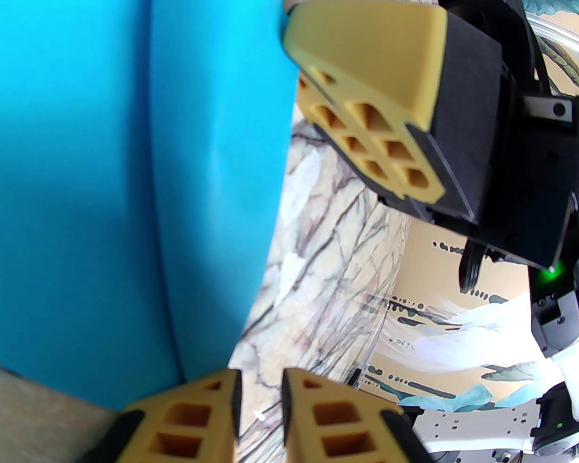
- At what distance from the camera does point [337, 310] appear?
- ~21.6 centimetres.
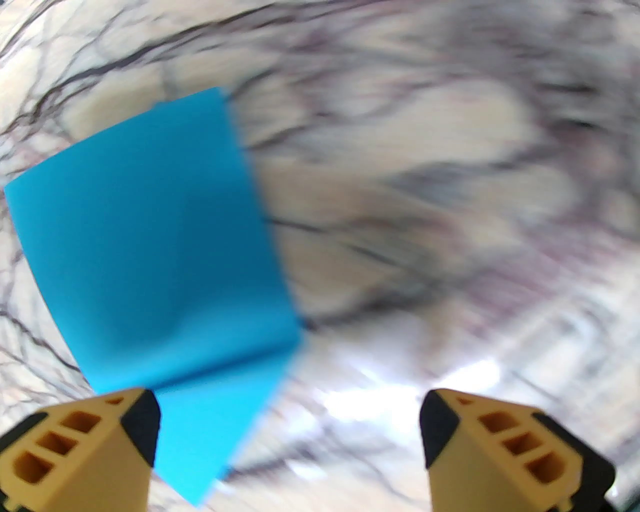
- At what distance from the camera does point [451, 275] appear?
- ~10.9 centimetres.
